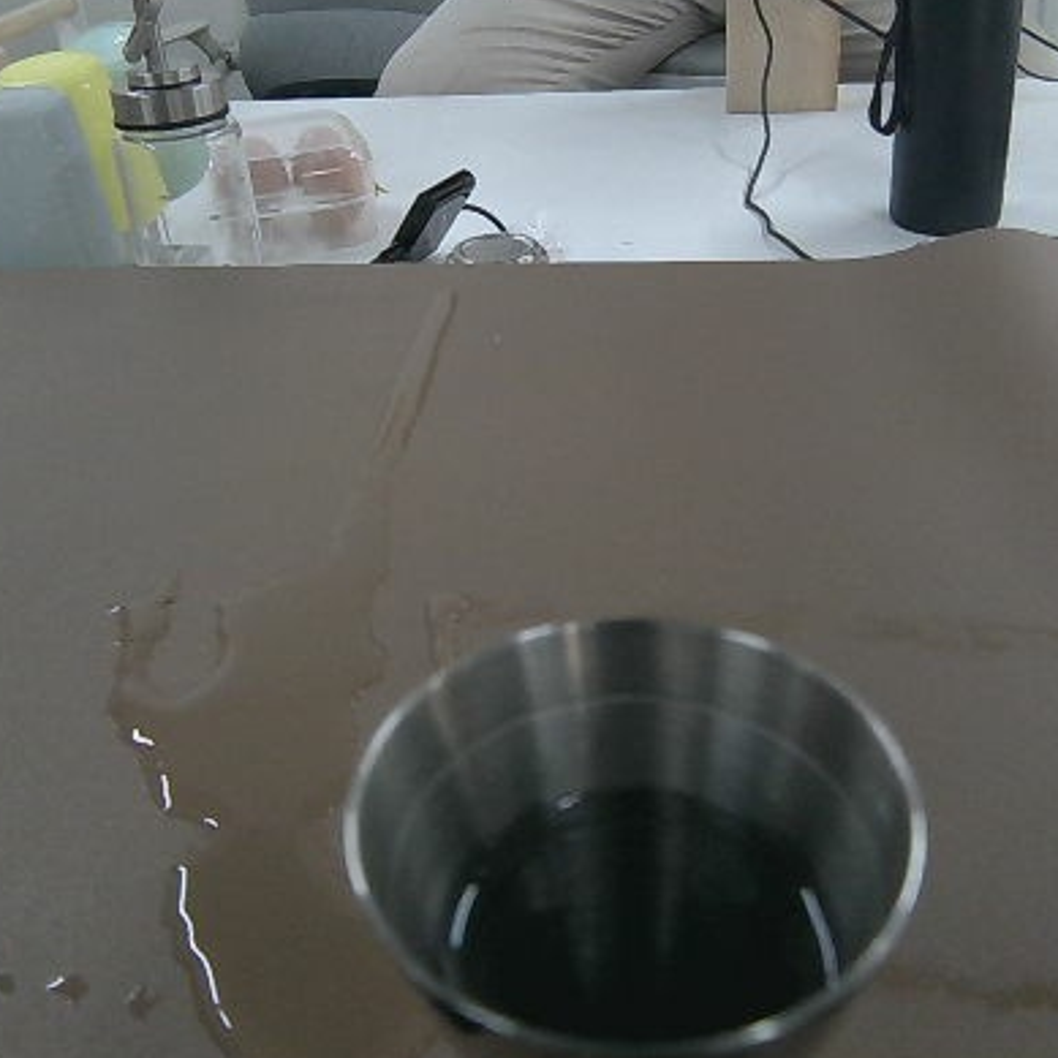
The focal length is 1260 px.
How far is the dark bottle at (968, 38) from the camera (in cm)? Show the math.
Physical size ≈ 7.0 cm
Edge pixels: (900, 33), (1019, 43)
Size in pixels = √((1019 - 900)² + (43 - 33)²) = 119 px
Depth = focal length · physical size / size in pixels = 1260 · 7.0 / 119 = 74.1 cm
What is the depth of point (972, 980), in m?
0.221
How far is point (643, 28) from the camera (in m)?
1.361
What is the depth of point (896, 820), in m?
0.106
